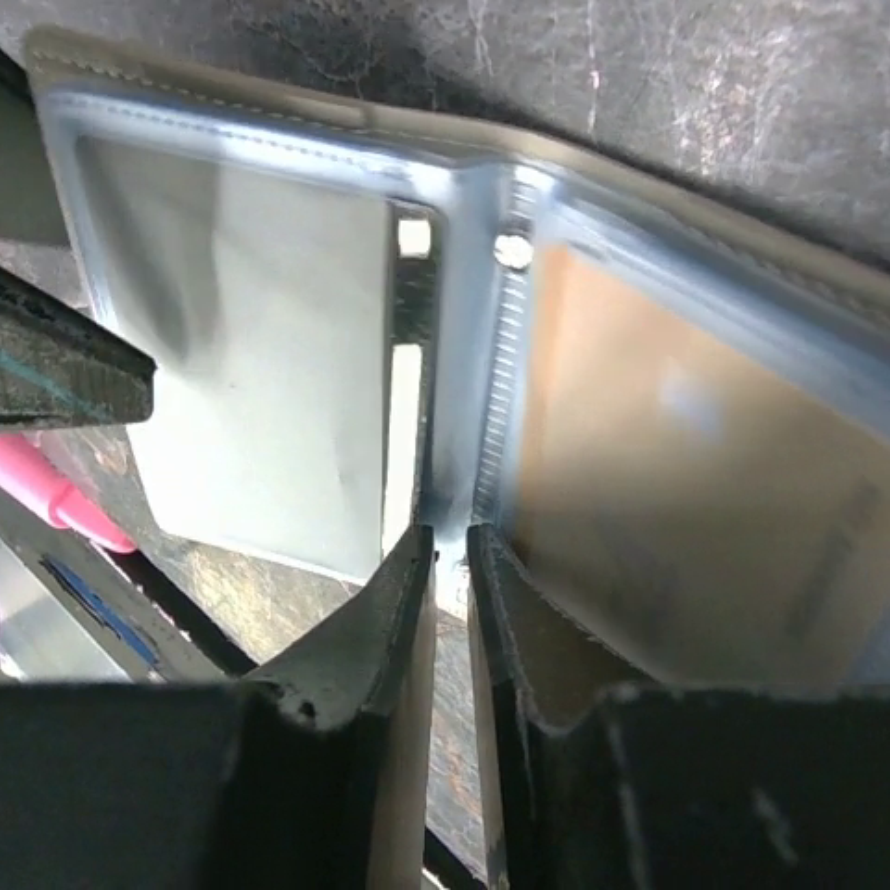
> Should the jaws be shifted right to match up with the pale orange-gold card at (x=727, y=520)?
yep
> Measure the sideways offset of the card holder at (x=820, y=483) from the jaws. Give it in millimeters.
44 to the right
